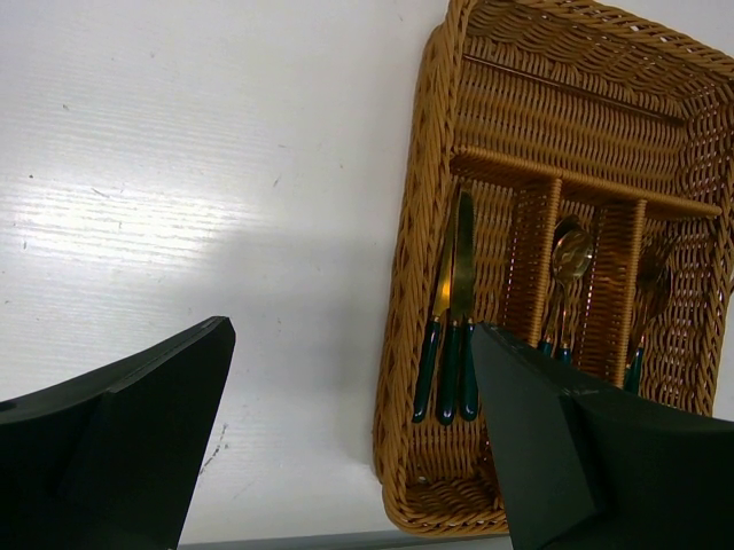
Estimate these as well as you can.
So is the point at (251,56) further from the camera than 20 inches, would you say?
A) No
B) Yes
A
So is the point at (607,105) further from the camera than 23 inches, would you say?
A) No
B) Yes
A
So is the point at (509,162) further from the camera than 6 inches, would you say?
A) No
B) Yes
B
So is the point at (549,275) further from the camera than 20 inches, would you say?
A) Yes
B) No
B
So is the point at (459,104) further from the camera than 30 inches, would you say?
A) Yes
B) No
B
